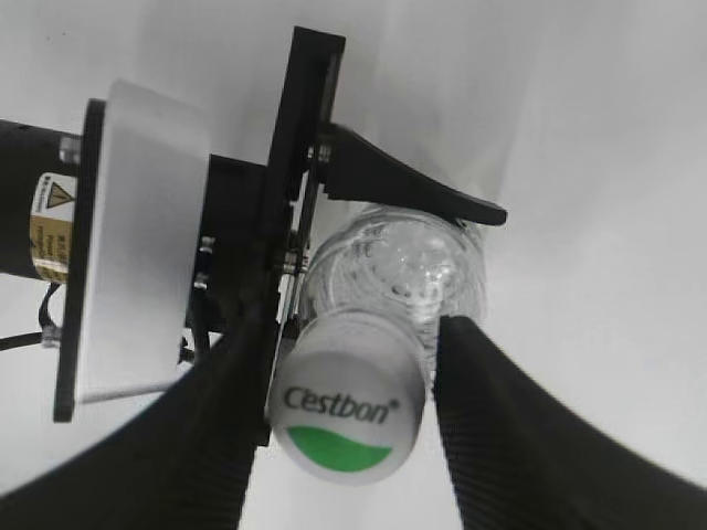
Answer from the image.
**Question:** Locate the cap and estimate the distance from the camera (millimetres). If it isn't there, say NOT_FOUND.
**Answer:** (346, 414), 107 millimetres

